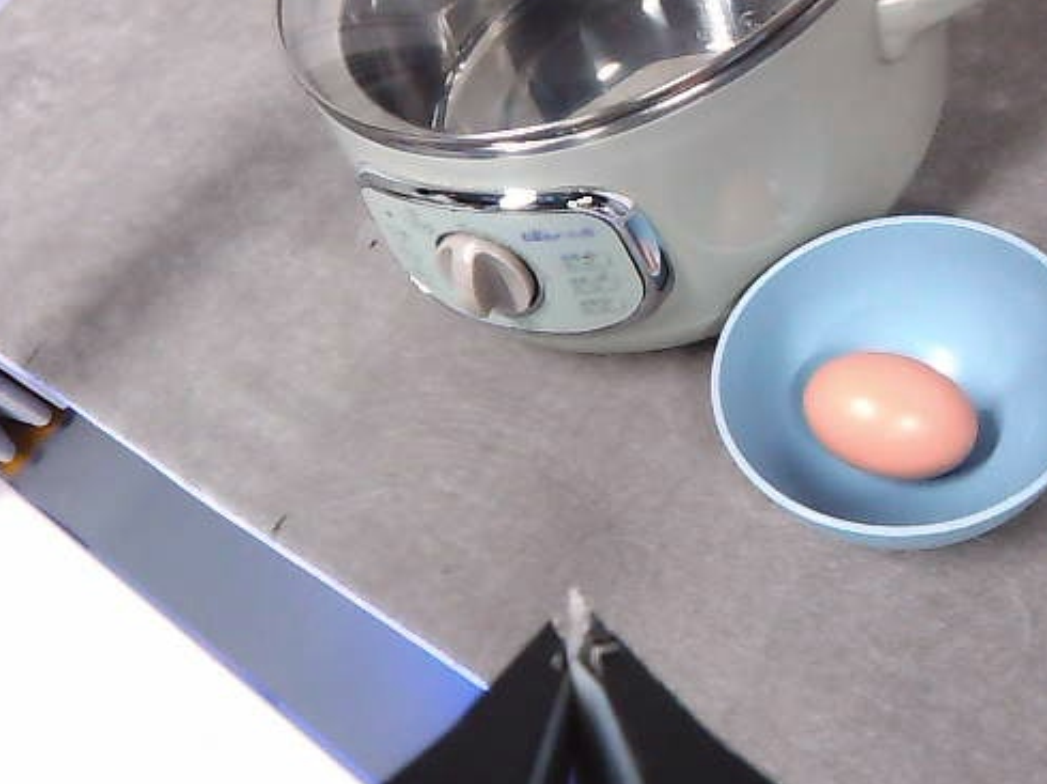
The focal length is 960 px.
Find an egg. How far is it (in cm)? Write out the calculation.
Pixel: (885, 411)
Edges: (803, 393), (975, 436)
Size in the image = sqrt((975 - 803)^2 + (436 - 393)^2) = 177 px
Actual size ≈ 5.9 cm
Distance = focal length * actual size / size in the image = 960 * 5.9 / 177 = 32.0 cm
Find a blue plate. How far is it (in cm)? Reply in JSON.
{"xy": [951, 293], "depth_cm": 34.6}
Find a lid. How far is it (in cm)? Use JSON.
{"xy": [434, 48], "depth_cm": 43.0}
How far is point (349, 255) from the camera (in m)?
0.50
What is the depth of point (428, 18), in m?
0.43
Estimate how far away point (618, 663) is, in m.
0.11
